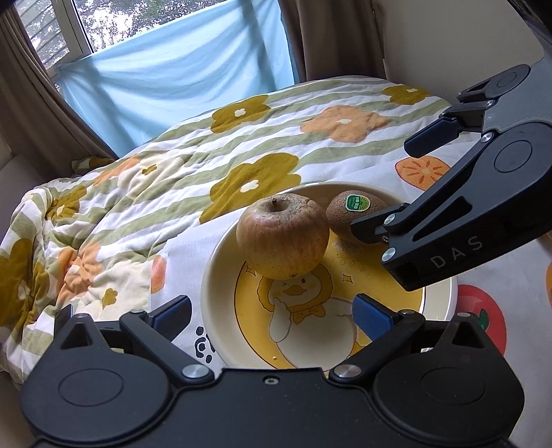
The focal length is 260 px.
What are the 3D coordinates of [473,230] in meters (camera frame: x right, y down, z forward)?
(0.064, -0.003, 0.063)

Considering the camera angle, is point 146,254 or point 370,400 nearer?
point 370,400

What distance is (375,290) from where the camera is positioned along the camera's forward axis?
0.193 m

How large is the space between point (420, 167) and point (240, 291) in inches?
10.54

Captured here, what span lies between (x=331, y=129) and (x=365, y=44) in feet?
2.987

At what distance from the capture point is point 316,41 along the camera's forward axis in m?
1.055

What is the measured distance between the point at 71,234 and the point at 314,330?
2.959ft

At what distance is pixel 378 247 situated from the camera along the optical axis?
216 mm

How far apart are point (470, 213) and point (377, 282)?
142 millimetres

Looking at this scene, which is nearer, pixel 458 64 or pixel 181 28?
pixel 458 64

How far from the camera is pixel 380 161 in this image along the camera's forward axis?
605 mm

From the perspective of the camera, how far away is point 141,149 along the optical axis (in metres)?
1.080

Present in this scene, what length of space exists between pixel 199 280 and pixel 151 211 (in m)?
0.560

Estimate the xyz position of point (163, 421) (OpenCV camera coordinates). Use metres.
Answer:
(-0.024, 0.040, 0.042)

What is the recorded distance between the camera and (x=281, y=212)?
0.190m

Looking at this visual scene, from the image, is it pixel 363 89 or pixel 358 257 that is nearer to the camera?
pixel 358 257

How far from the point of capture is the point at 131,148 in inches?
52.39

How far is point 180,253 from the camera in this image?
28.6 centimetres

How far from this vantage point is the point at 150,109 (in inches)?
48.08

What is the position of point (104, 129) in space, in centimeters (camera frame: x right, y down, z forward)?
(-99.3, -64.9, 118.9)

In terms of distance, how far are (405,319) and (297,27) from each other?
150.9cm

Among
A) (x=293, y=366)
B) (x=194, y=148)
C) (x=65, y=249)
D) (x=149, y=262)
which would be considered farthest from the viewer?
(x=194, y=148)

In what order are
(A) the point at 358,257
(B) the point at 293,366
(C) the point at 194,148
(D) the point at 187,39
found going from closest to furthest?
(B) the point at 293,366 → (A) the point at 358,257 → (C) the point at 194,148 → (D) the point at 187,39
